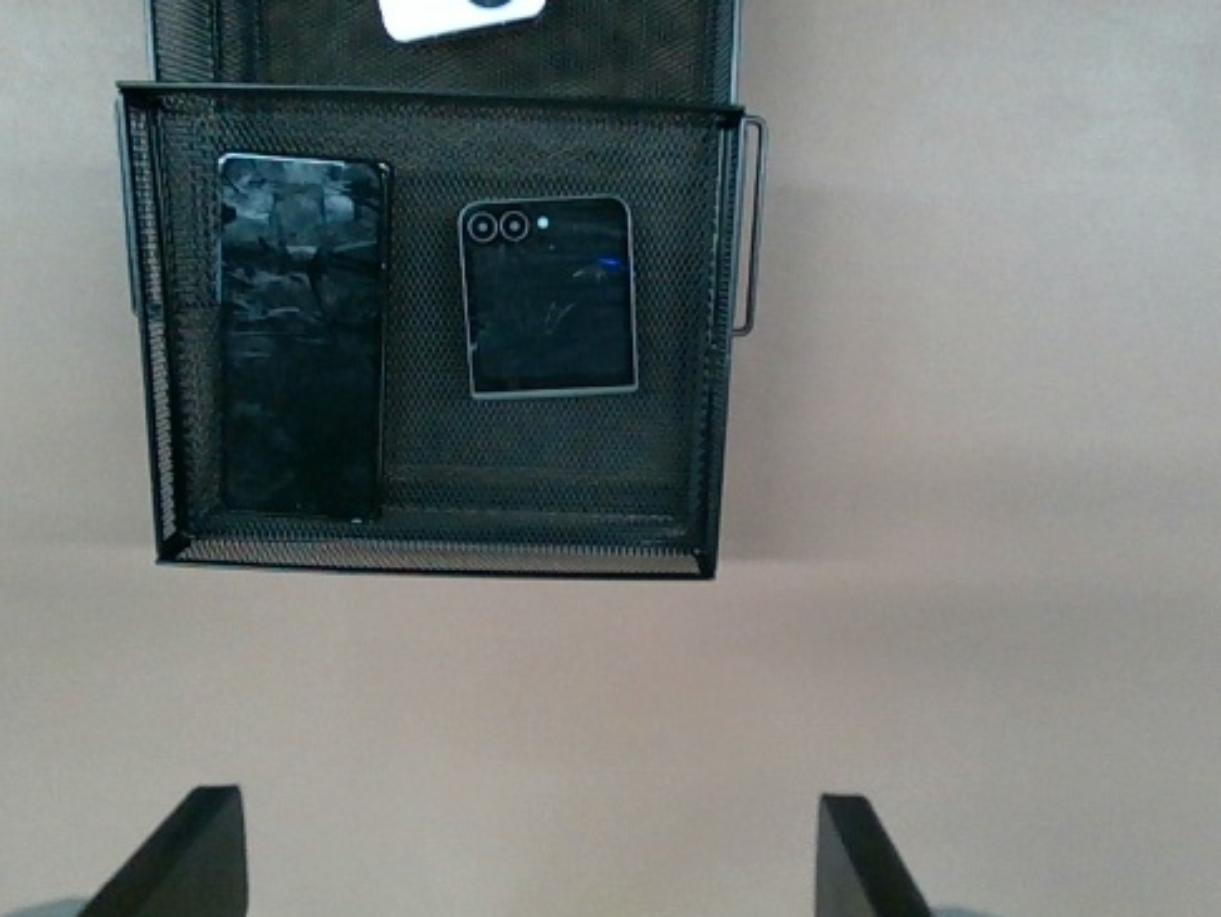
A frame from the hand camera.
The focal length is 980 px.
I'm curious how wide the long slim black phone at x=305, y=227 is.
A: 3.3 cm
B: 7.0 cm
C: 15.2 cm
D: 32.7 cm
B: 7.0 cm
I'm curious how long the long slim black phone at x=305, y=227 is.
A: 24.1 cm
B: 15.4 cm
B: 15.4 cm
